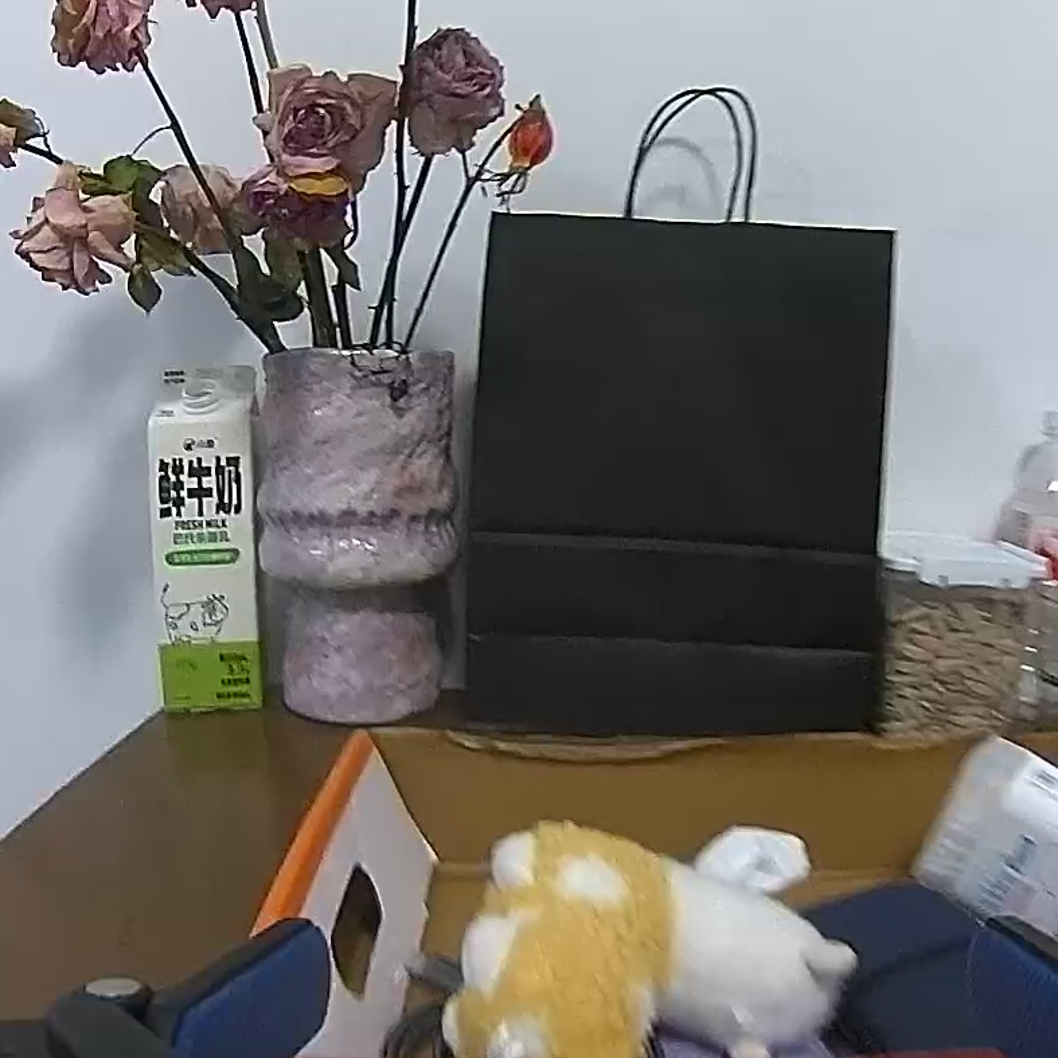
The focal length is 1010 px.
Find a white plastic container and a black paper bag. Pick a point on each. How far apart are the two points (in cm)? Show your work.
White plastic container: pixel (1035, 840), depth ~ 35.9 cm
Black paper bag: pixel (679, 477), depth ~ 60.3 cm
Offset across the image ~ 22.4 cm
Depth offset = 60.3 - 35.9 = 24.4 cm
Distance = sqrt(offset across the image**2 + depth offset**2) = sqrt(22.4**2 + 24.4**2) = 33.1 cm
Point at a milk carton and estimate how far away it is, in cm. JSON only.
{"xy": [202, 545], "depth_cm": 61.8}
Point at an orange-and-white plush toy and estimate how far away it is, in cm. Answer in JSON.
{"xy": [605, 934], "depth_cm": 27.9}
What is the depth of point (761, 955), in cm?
30.8
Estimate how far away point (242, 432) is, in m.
0.607
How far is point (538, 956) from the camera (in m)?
0.259
